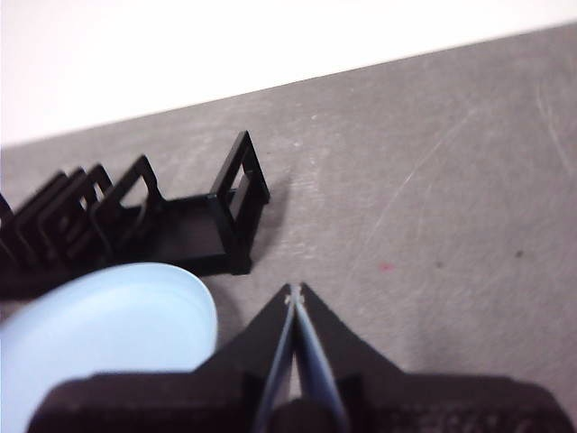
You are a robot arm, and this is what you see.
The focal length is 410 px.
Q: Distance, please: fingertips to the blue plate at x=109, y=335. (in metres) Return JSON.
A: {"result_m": 0.248}
